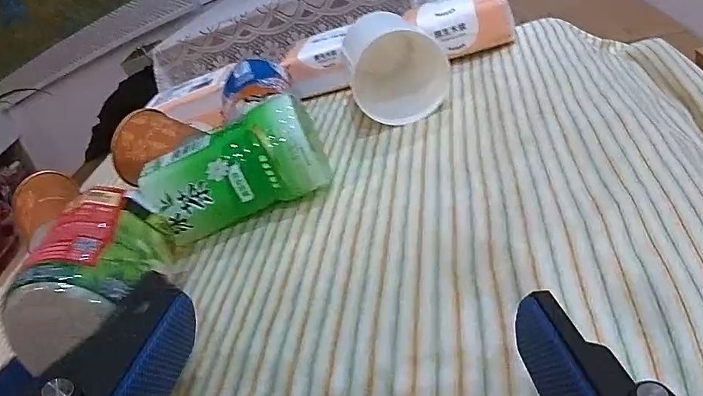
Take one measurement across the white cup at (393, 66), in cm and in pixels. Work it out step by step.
Physical size ~ 7.2 cm
Edge pixels: (350, 78), (444, 54)
Apparent size = sqrt((444 - 350)**2 + (78 - 54)**2) = 97 px
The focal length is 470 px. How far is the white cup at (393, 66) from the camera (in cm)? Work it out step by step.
Depth = focal length * physical size / apparent size = 470 * 7.2 / 97 = 34.9 cm
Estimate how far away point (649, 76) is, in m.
0.320
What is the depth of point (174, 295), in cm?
10.1
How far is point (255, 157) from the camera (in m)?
0.283
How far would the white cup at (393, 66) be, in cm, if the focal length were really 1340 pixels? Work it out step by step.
Depth = focal length * physical size / apparent size = 1340 * 7.2 / 97 = 99.5 cm
